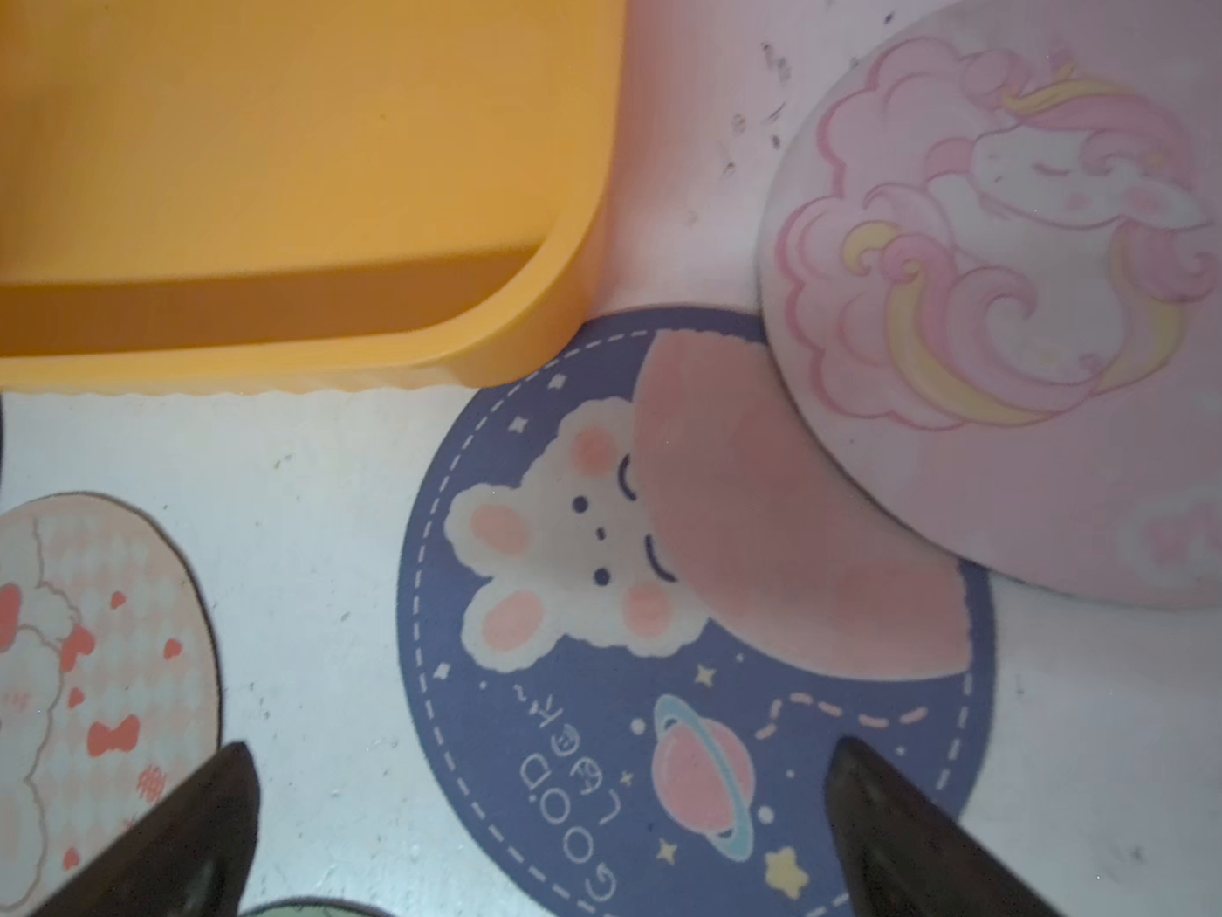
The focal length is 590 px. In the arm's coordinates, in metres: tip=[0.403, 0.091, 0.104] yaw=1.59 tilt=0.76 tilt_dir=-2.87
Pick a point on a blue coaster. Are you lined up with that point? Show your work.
Blue coaster: at (698, 687)
Spot straight below the gripper: (623, 700)
Error right in the image ≈ 0.023 m
Error up in the image ≈ 0.005 m
Image right, in the arm's axes = (cos(yaw), sin(yaw)) = (cos(1.59), sin(1.59)) = (-0.019, 1.000)
Image up, in the arm's axes = (-sin(yaw), cos(yaw)) = (-1.000, -0.019)
Move = error right × image right + error up × image up = 0.023 × (-0.019, 1.000) + 0.005 × (-1.000, -0.019) = (-0.005, 0.023) m
New position = tip + move = (0.403, 0.091) + (-0.005, 0.023) = (0.398, 0.114) m
Distance to move = √((-0.005)² + 0.023²) = 0.024 m
Lined up (within 0.02 m)? 0.024 ≥ 0.02, so no
